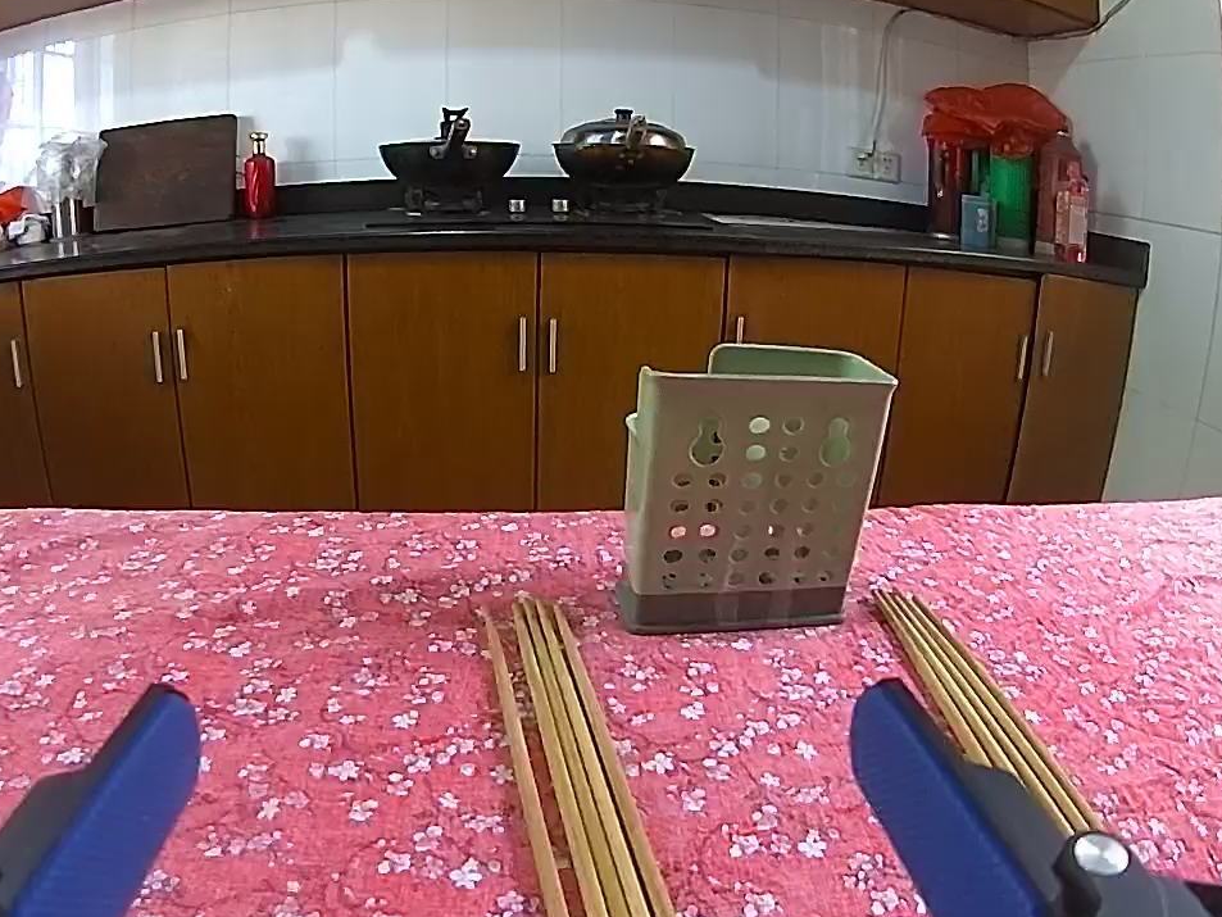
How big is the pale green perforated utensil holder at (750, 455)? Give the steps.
True size: about 15.6 cm
Opposite edges: (749, 627), (764, 345)
Size in the image = sqrt((764 - 749)^2 + (627 - 345)^2) = 282 px
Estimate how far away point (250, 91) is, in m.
1.850
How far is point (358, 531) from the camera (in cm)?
51.8
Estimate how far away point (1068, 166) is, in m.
1.577
